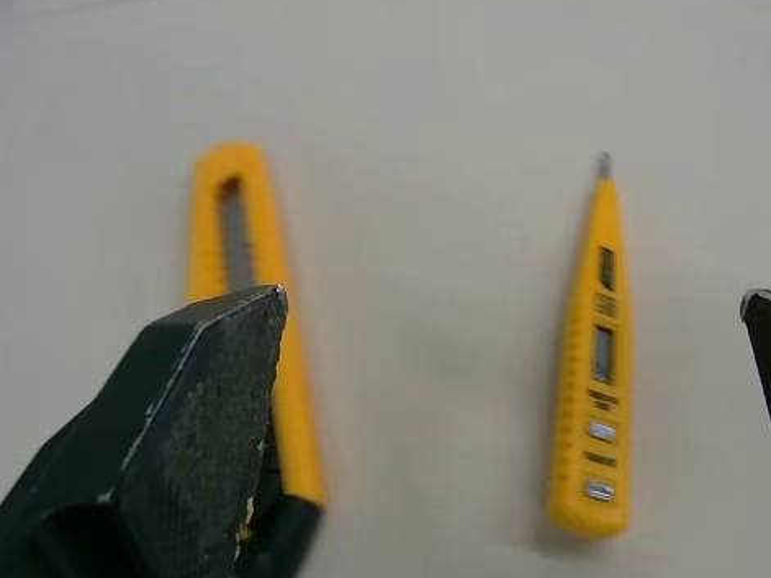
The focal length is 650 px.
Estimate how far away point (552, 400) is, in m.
0.165
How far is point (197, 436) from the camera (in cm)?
6.8
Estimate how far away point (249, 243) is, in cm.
19.2
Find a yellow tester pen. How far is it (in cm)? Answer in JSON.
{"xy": [588, 496], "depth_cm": 13.8}
